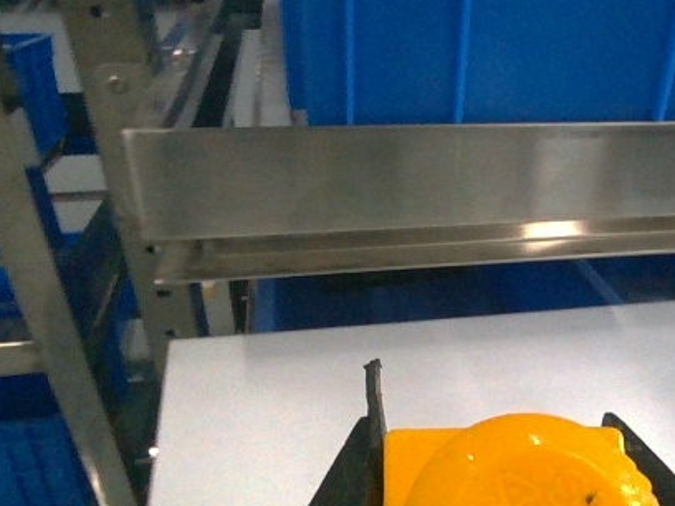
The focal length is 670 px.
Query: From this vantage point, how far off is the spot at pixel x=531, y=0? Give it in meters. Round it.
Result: about 0.38 m
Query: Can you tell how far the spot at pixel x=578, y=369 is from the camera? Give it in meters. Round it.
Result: about 0.48 m
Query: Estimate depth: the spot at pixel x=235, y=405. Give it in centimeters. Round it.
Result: about 46 cm
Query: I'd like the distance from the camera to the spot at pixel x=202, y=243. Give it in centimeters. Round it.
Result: about 47 cm
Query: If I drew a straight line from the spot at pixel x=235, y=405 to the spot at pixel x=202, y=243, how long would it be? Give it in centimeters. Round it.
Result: about 11 cm
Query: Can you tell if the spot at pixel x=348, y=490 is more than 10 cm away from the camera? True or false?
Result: false
